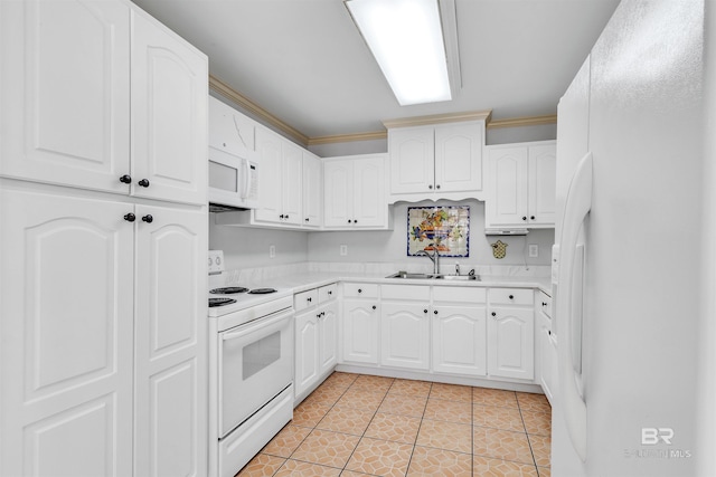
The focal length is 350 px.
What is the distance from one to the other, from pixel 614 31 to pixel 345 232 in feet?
11.5

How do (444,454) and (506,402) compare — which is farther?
(506,402)

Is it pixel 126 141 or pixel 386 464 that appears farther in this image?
pixel 386 464

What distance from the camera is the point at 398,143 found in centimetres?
350

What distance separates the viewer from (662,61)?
421 millimetres

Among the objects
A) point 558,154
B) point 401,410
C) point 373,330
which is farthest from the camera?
point 373,330

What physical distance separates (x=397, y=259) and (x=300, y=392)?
1741 mm

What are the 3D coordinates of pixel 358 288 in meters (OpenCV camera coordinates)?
(0.01, 0.47, 3.32)

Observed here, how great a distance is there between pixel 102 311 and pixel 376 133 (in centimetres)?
319

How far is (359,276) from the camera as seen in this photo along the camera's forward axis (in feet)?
11.7

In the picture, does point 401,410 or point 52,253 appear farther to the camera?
point 401,410

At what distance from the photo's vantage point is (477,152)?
3.29 meters

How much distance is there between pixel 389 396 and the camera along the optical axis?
9.48ft

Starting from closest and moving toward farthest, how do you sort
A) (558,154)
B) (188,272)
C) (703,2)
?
(703,2) < (558,154) < (188,272)

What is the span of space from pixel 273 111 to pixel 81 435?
2773 millimetres

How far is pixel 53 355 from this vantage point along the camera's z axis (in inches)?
42.6

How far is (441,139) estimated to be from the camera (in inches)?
133

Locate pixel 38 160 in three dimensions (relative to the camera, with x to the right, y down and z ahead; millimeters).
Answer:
(-942, -231, 1045)

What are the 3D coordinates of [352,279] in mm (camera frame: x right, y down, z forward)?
(-47, 387, 3314)

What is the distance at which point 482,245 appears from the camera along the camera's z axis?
3576 millimetres

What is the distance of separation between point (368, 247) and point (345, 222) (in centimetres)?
45

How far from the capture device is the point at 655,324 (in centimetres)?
43

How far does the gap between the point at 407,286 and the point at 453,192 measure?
1.00 metres
